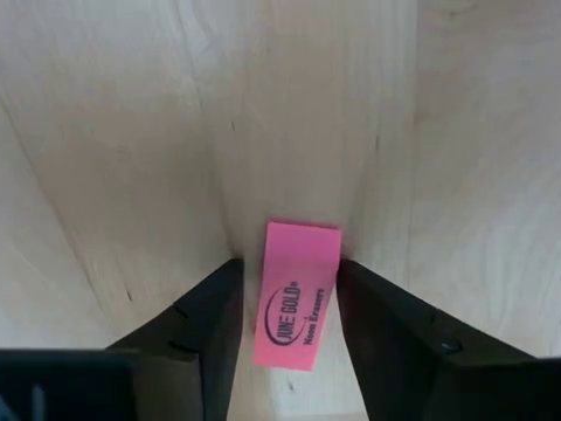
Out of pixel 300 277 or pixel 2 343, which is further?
pixel 2 343

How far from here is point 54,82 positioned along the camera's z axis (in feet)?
0.270

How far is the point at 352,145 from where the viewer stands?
9.1 centimetres

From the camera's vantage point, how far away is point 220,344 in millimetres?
71

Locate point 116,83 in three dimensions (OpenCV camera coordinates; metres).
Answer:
(-0.037, -0.028, 0.083)

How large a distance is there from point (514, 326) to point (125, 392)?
0.124 metres

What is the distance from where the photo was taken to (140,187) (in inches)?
3.76

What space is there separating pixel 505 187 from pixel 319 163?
4.7 centimetres

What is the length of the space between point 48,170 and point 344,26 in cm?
7.8

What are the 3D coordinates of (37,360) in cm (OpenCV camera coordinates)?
(-2.2, 1.4, 3.3)

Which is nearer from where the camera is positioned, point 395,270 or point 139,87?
point 139,87

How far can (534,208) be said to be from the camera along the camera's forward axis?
0.100 m

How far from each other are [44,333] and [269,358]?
0.076 meters

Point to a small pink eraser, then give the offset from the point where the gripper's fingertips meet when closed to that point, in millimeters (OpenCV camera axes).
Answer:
(298, 297), offset (1, 4, -5)

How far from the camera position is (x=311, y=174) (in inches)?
3.70

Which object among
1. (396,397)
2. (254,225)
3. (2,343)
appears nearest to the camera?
(396,397)

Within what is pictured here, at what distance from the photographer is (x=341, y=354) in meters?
0.125

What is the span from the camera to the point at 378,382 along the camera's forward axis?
0.263 feet
